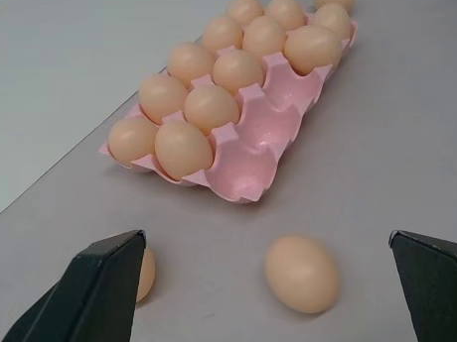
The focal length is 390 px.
Does a 8.9 centimetres opening suffice to grasp the egg @ (302, 272) across its width? Write 1 for yes and 0 for no. 1
Tell me the distance from the viewpoint to the egg @ (302, 272). (in centimeters) No need to be exact. Just the number. 21
